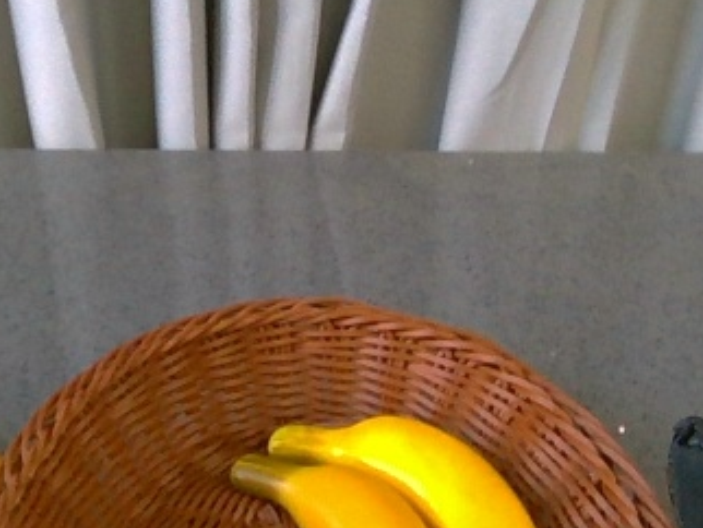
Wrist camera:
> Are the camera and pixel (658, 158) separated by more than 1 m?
no
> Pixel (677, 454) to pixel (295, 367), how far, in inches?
12 in
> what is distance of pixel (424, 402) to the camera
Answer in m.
0.39 m
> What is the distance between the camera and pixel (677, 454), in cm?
11 cm
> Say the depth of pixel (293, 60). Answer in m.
0.63 m
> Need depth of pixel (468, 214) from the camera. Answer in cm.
61 cm
